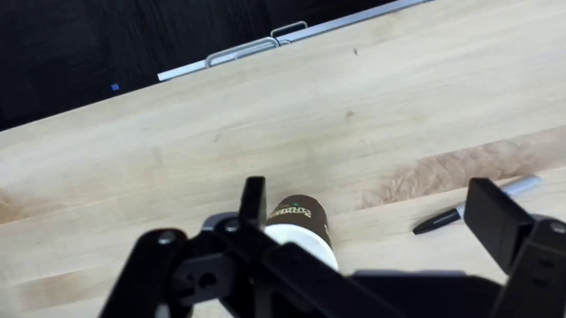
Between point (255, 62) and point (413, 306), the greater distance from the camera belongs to point (255, 62).
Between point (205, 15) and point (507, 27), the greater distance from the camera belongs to point (205, 15).
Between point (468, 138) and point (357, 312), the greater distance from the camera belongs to point (468, 138).
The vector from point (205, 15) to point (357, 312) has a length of 1360mm.
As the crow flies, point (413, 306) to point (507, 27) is 354mm.
